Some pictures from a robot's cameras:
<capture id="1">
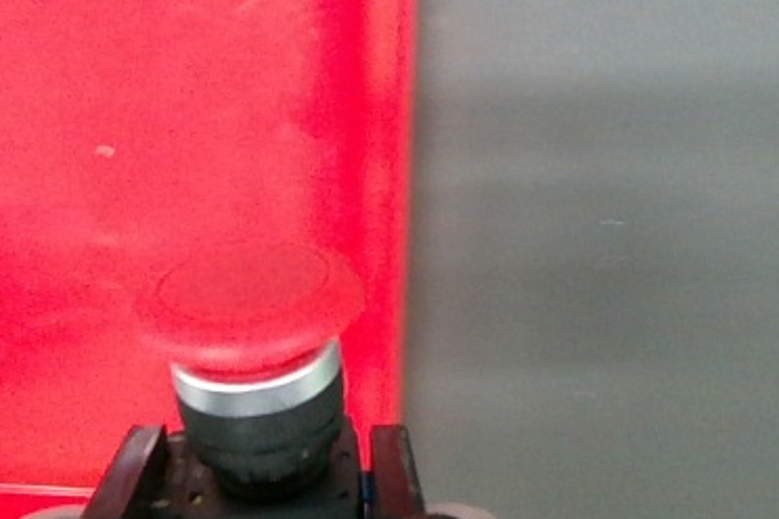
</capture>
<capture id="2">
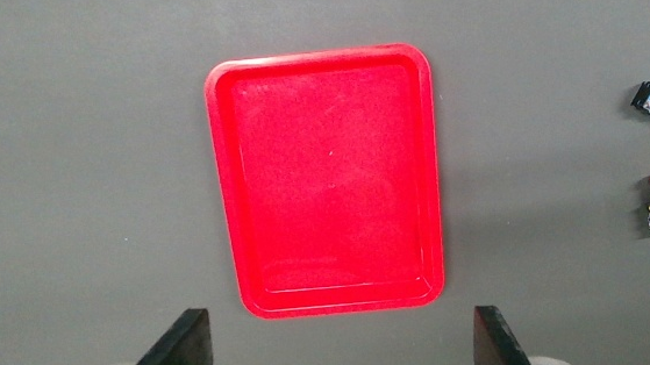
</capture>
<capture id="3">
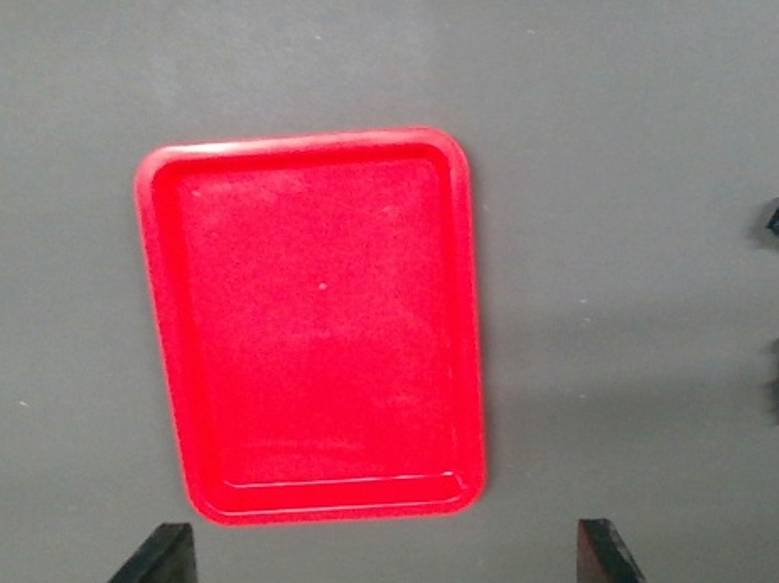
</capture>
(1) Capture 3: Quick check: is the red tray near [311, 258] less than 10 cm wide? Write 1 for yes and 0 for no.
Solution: 0
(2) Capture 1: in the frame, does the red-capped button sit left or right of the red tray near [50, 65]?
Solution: Right
